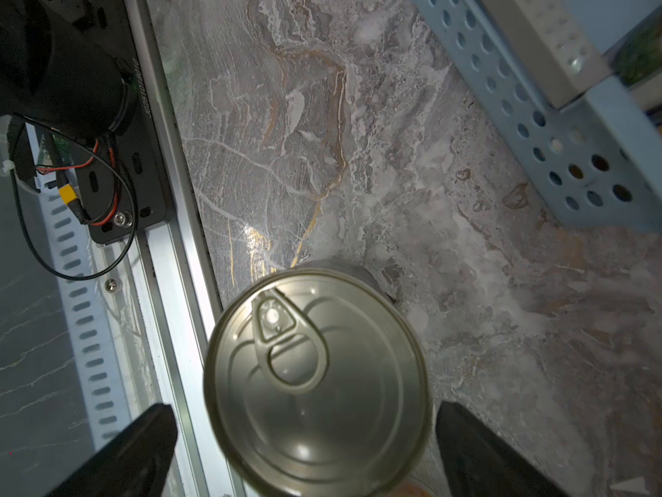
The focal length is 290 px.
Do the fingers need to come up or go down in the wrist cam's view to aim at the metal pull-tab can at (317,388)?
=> Up
